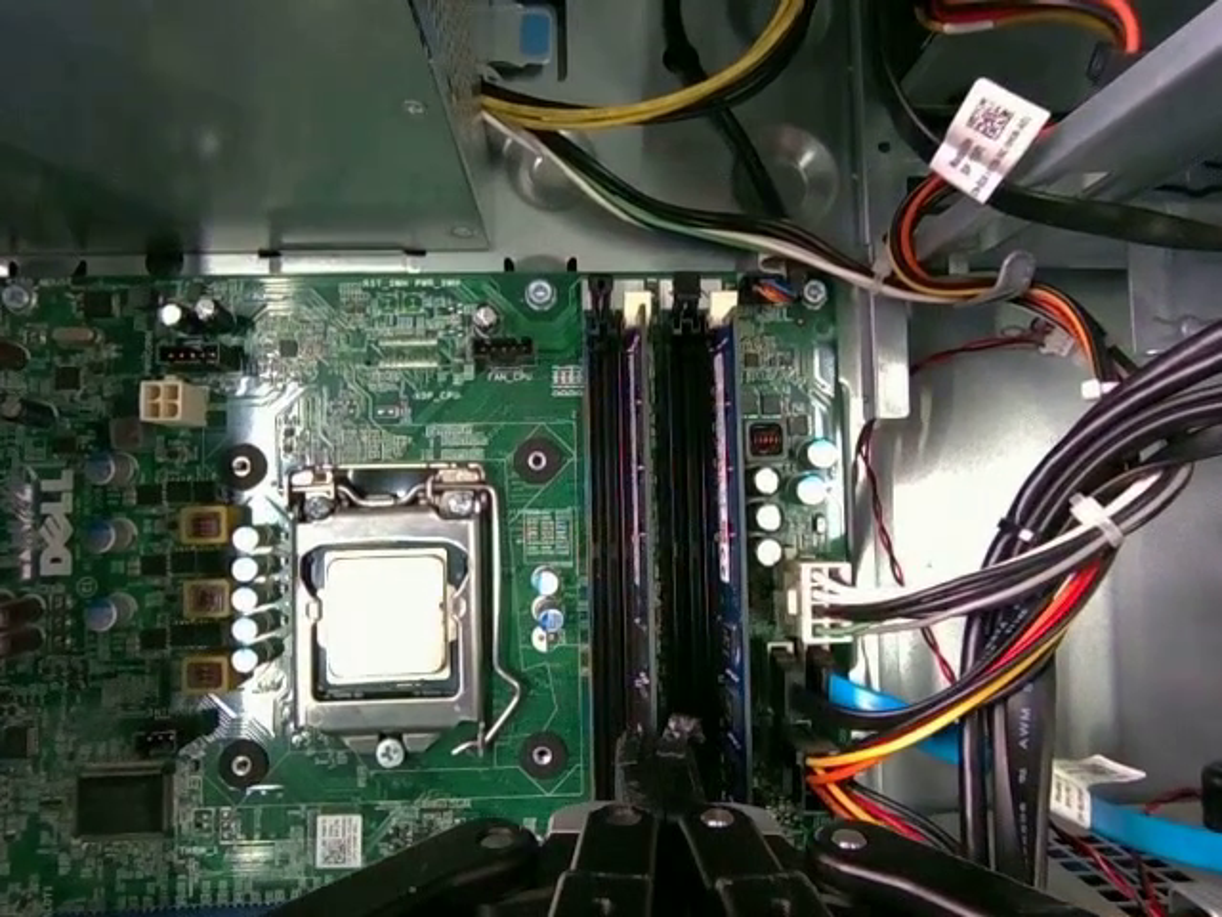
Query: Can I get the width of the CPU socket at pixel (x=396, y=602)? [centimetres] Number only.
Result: 5.0
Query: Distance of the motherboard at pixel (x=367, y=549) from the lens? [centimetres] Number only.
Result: 18.8
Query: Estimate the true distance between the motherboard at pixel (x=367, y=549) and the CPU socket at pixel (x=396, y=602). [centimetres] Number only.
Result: 1.5
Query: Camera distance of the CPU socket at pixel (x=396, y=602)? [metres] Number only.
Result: 0.188
